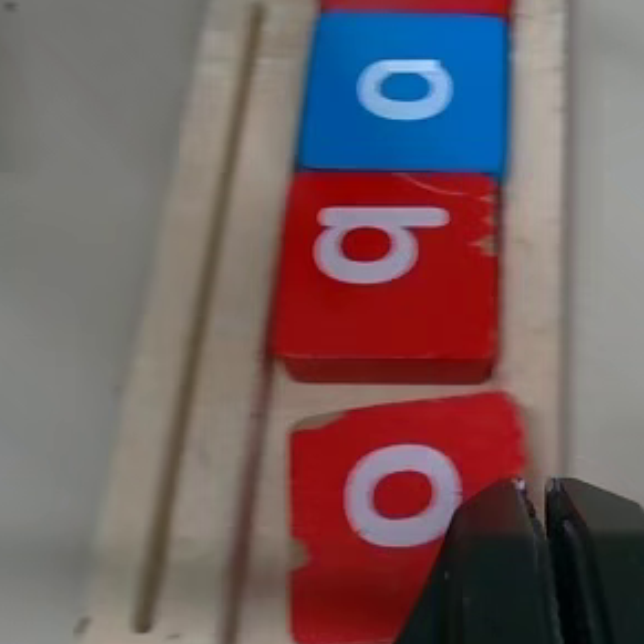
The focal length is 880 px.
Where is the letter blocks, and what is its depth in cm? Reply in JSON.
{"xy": [386, 271], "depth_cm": 12.3}
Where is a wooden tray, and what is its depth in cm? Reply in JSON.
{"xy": [178, 618], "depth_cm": 11.2}
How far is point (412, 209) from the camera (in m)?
0.127
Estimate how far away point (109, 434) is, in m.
0.125
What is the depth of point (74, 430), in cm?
12.5
